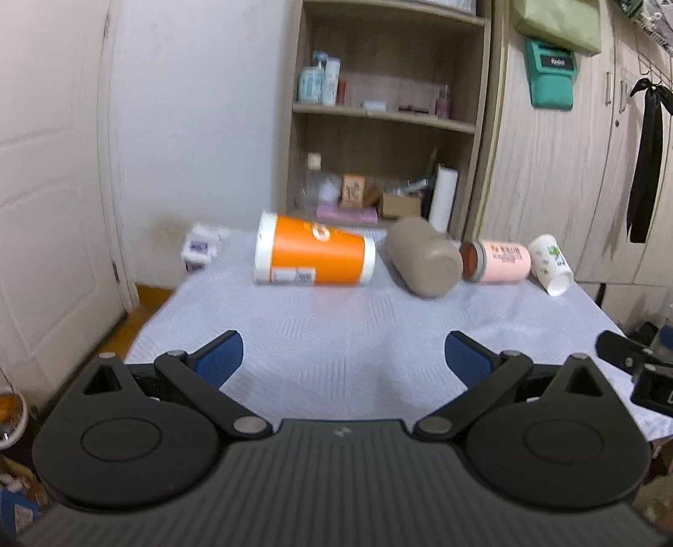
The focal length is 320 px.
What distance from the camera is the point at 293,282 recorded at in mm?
381

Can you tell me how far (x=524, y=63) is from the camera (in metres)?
0.530

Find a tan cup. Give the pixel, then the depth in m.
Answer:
[424, 255], 0.354 m

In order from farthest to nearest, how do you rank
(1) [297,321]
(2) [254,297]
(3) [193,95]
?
(3) [193,95]
(2) [254,297]
(1) [297,321]

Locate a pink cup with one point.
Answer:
(498, 259)

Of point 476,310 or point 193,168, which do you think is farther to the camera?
point 193,168

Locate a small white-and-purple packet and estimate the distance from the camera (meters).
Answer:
(199, 248), 0.930 meters

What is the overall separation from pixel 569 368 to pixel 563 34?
77.9 centimetres

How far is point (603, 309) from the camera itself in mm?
840

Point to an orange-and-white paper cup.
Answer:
[314, 255]

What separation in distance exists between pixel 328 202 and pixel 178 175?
2.175 feet

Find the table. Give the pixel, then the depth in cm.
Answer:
(337,333), 30.6 cm

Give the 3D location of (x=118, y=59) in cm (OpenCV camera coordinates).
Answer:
(-94.1, -89.5, 85.8)

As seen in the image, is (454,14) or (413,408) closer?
(413,408)

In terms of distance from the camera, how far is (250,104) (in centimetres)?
99.8

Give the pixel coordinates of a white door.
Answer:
(49, 168)

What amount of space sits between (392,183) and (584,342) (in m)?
0.845

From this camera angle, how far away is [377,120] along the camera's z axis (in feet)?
3.075

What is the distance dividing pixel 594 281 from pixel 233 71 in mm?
1473

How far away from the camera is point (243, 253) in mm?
450

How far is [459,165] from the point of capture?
2.645ft

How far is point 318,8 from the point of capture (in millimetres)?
618

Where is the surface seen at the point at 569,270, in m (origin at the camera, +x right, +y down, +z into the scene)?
(0.363, -0.001, 0.394)
